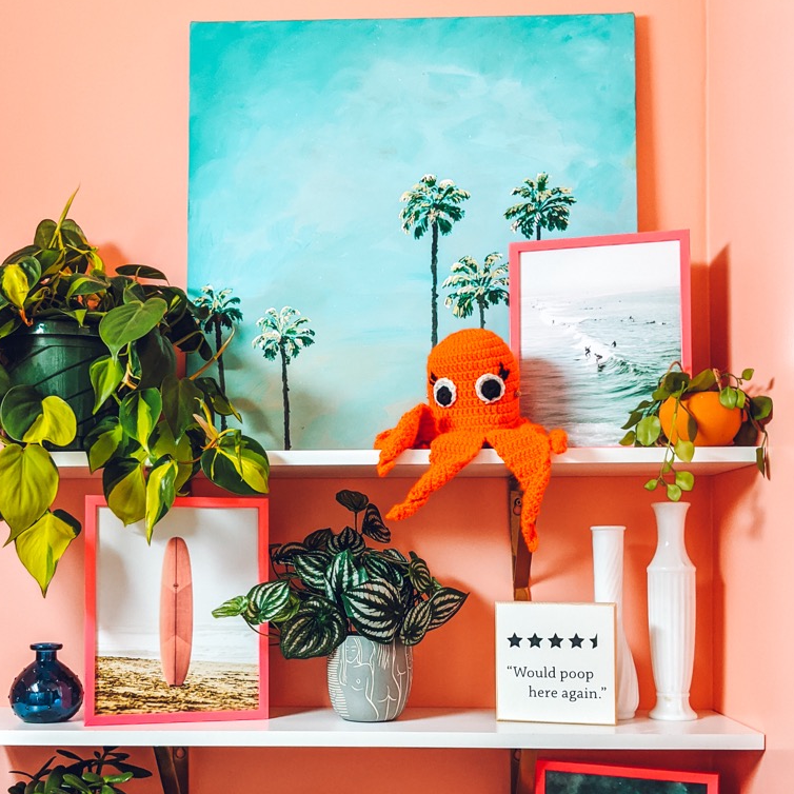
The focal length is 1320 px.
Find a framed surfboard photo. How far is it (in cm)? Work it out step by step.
Position in the image: (174, 614)
Endpoints: (158, 722), (187, 501)
Size in the image = √((187 − 158)² + (722 − 501)²) = 223 px
Physical size ≈ 26.0 cm
Depth = focal length × physical size ÷ size in the image = 1320 × 26.0 ÷ 223 = 153.9 cm
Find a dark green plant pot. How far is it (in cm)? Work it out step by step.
Position in the image: (58, 364)
Endpoints: (36, 320), (91, 430)
Size in the image = √((91 − 36)² + (430 − 320)²) = 123 px
Physical size ≈ 13.5 cm
Depth = focal length × physical size ÷ size in the image = 1320 × 13.5 ÷ 123 = 144.9 cm
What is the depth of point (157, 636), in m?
1.537
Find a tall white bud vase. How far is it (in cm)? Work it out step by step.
Position in the image: (671, 613)
Endpoints: (669, 505), (674, 718)
Size in the image = √((674 − 669)² + (718 − 505)²) = 213 px
Physical size ≈ 24.6 cm
Depth = focal length × physical size ÷ size in the image = 1320 × 24.6 ÷ 213 = 152.5 cm
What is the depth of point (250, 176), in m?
1.641
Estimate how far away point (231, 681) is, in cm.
154.4
